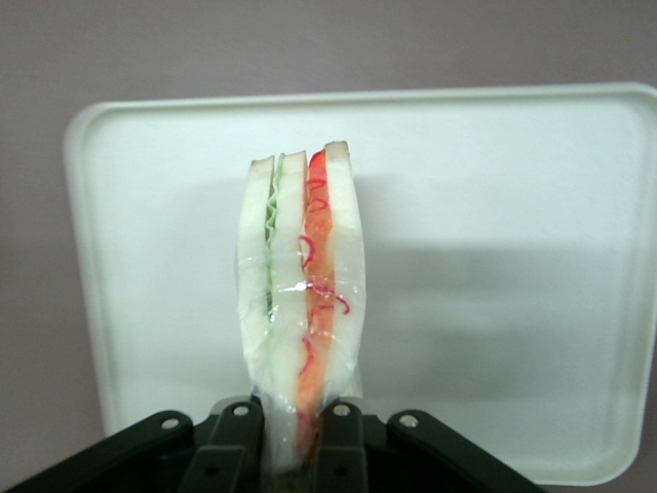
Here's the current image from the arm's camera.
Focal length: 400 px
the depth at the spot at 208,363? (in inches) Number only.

11.6

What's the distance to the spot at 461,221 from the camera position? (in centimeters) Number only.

26.2

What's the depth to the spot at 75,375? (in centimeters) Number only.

30.6

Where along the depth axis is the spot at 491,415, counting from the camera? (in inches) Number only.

11.3

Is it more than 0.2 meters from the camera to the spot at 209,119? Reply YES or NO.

YES

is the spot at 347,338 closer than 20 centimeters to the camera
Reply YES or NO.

YES

